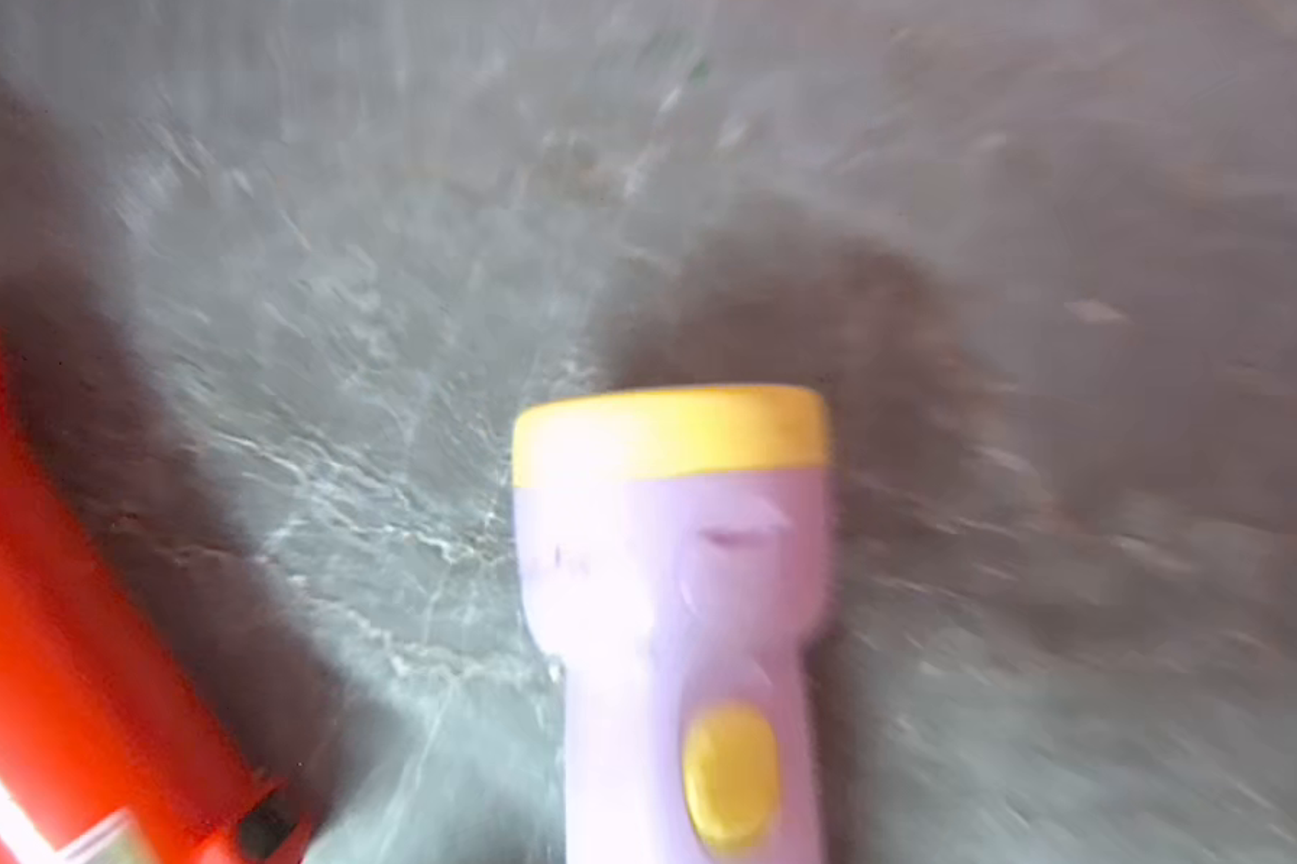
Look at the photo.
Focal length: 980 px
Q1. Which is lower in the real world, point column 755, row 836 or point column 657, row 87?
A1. point column 657, row 87

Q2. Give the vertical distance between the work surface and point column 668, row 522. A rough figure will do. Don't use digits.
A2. four centimetres

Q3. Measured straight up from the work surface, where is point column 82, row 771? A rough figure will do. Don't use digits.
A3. three centimetres

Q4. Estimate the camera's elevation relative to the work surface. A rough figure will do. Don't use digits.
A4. seventeen centimetres

